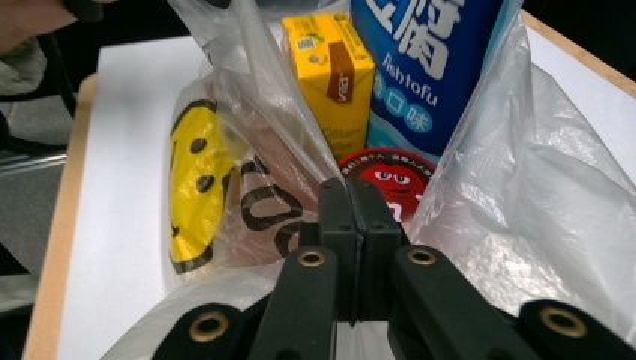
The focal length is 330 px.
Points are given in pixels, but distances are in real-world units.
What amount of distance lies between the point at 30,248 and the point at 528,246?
1244mm

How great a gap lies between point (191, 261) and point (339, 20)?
165mm

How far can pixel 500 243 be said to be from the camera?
21.2cm

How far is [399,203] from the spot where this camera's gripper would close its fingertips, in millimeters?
43

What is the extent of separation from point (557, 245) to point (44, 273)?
1.160 feet

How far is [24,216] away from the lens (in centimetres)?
102.0

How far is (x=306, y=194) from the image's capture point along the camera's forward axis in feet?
0.496

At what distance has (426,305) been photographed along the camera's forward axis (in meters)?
0.059

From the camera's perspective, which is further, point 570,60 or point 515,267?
point 570,60

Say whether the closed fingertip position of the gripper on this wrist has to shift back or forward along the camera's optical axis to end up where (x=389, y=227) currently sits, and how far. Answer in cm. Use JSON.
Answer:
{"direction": "back", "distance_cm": 3.2}

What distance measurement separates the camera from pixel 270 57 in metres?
0.163

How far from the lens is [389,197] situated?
0.495 feet

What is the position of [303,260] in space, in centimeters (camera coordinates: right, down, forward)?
(-0.3, 1.7, 7.2)

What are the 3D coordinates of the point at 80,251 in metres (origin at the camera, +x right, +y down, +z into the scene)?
(-0.162, 0.048, 0.221)

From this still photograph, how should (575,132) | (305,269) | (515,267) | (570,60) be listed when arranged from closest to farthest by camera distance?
(305,269), (515,267), (575,132), (570,60)

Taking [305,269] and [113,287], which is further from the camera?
[113,287]

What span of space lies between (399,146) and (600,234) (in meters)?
0.163

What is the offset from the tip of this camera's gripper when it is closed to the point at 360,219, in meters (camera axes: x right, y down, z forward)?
(0.003, 0.002, -0.027)

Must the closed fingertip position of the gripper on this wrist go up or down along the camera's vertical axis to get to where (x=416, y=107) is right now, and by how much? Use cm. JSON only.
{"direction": "up", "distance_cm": 4.5}

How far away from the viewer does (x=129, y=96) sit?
0.319 metres

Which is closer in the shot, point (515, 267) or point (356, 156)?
point (356, 156)

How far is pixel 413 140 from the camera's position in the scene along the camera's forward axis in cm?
17.2

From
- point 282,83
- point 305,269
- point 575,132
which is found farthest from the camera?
point 575,132

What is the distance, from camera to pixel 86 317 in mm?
195

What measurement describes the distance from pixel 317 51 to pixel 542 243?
0.626ft

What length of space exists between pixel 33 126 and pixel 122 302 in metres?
1.470

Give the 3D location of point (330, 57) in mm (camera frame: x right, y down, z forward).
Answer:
(7, -64, 169)
